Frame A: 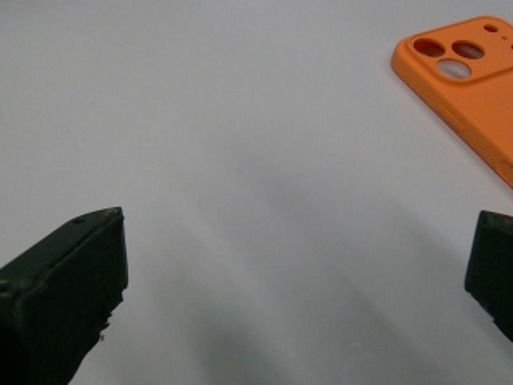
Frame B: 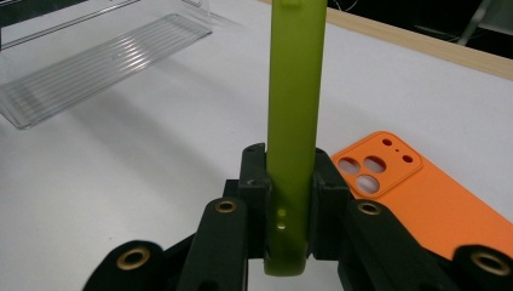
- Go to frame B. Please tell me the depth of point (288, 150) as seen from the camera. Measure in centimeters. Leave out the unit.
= 8
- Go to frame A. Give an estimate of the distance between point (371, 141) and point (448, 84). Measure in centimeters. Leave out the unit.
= 5
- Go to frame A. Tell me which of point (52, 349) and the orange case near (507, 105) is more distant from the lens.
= orange case near (507, 105)
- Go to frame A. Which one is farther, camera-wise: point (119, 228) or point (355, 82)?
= point (355, 82)
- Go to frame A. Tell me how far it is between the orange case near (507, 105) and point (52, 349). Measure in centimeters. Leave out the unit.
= 20
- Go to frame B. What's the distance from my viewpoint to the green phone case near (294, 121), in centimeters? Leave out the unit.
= 8
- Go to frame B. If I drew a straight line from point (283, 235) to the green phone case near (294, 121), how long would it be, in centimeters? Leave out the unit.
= 4
